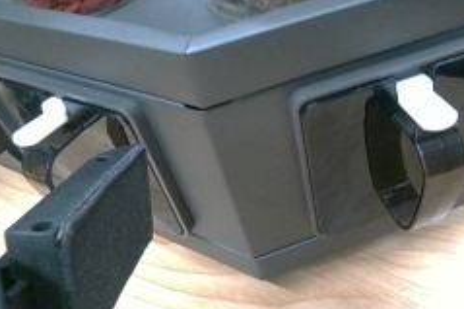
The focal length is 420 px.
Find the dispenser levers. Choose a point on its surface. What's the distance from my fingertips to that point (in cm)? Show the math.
Where the fingertips would meet: pixel (309, 170), depth ≈ 11.2 cm
Dispenser levers: pixel (426, 102), depth ≈ 13.6 cm
Forward = object depth - fingertip depth = 13.6 - 11.2 = 2.4 cm
Right of the fingertips ≈ 4.0 cm
Down from the fingertips ≈ -2.0 cm
Total distance = sqrt(forward^2 + right^2 + down^2) = sqrt(2.4^2 + 4.0^2 + (-2.0)^2) = 5.1 cm
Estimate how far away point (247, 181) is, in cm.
15.6
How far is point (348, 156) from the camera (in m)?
0.158
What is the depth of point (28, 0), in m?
0.179
